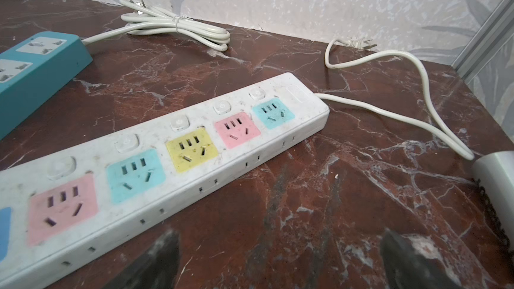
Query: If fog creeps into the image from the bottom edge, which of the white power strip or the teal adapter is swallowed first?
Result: the white power strip
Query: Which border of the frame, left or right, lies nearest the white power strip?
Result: left
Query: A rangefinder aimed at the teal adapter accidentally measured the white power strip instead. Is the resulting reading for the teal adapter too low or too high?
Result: too low
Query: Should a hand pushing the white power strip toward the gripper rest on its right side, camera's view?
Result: no
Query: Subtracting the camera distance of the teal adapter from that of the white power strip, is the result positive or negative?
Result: negative
